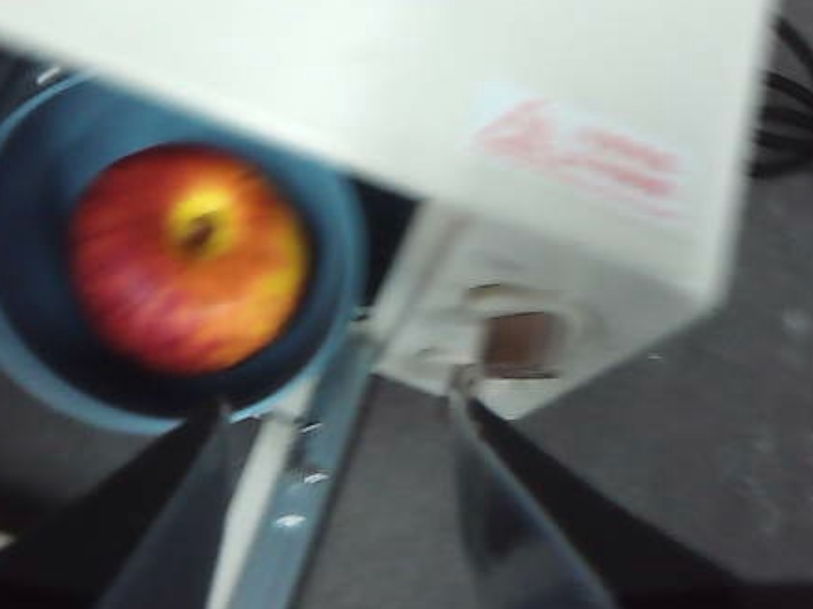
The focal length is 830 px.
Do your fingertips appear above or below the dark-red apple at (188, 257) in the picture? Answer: below
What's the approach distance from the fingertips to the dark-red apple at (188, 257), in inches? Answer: 4.4
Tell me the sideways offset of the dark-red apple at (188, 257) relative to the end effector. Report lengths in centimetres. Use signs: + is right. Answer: -4.7
